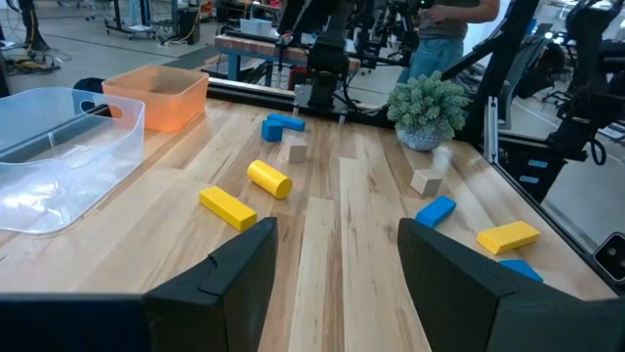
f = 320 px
To give the tan block at pixel (426, 181) more sideways clearance from the yellow block at pixel (220, 201), which way should the tan block at pixel (426, 181) be slid in the image, left or right? Right.
If the gripper were directly over the yellow block at pixel (220, 201) but should be over the tan block at pixel (426, 181), which way should it shift to correct the error, right or left? Right.
